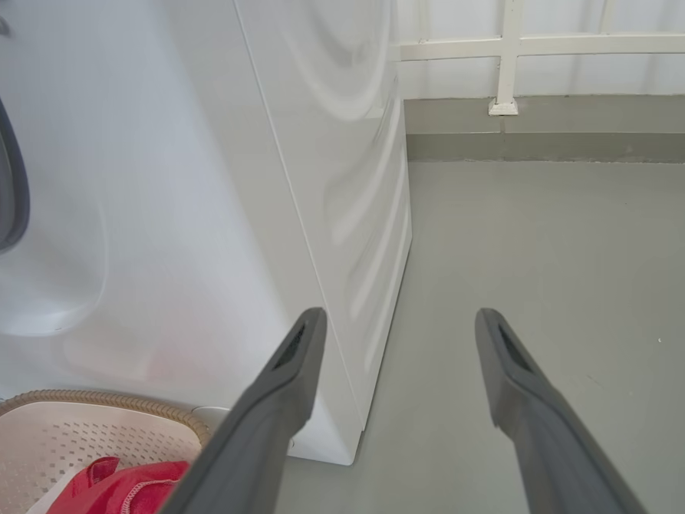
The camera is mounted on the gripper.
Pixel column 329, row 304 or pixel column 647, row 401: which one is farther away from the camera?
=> pixel column 647, row 401
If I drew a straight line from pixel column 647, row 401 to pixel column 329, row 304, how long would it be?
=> roughly 44.4 cm
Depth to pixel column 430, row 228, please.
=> roughly 79.8 cm
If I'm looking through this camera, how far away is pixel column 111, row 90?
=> roughly 17.9 cm
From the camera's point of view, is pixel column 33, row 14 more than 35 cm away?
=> nope
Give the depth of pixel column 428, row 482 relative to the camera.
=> roughly 40.9 cm
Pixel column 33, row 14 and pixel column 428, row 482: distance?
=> roughly 49.4 cm
